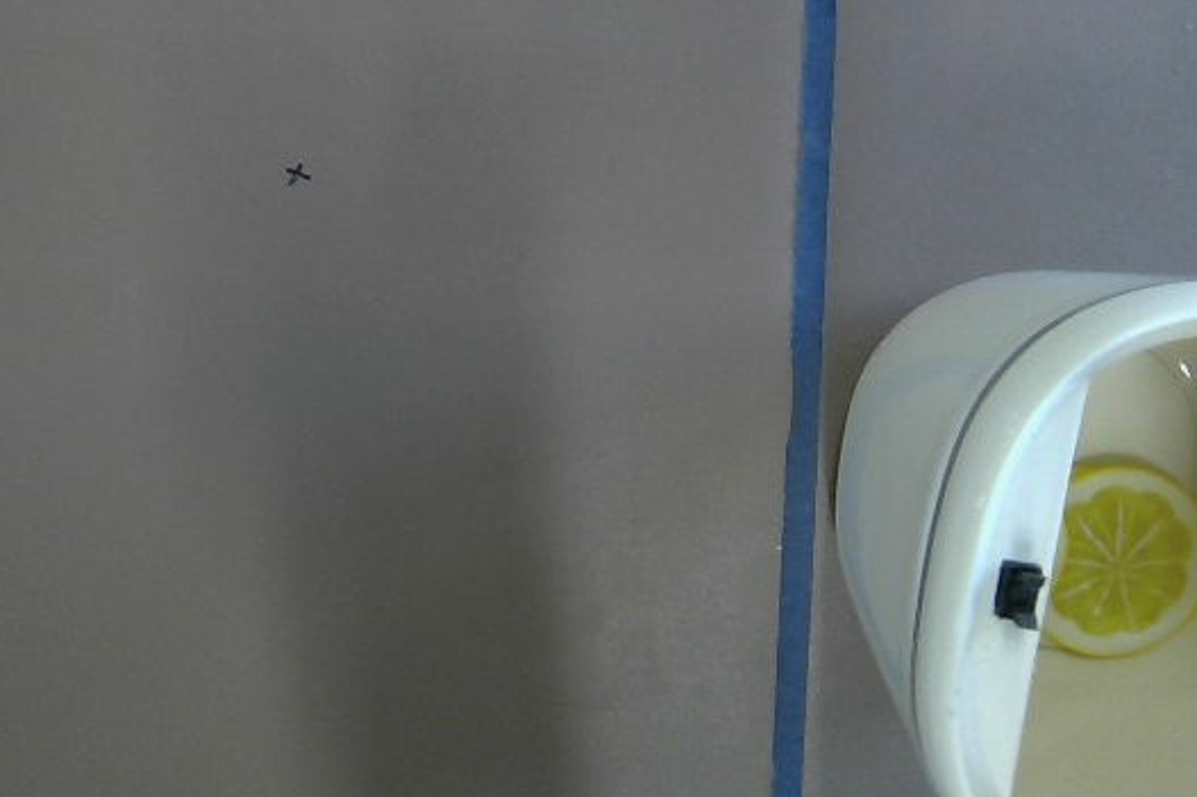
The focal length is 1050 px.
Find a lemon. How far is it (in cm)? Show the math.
Position in the image: (1129, 557)
Opposite edges: (1118, 657), (1152, 469)
Size in pixels = √((1152 − 1118)² + (657 − 469)²) = 191 px
Physical size ≈ 6.0 cm
Depth = focal length × physical size / size in pixels = 1050 × 6.0 / 191 = 33.0 cm
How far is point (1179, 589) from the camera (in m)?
0.33
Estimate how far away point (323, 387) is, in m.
0.35
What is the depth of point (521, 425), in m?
0.34
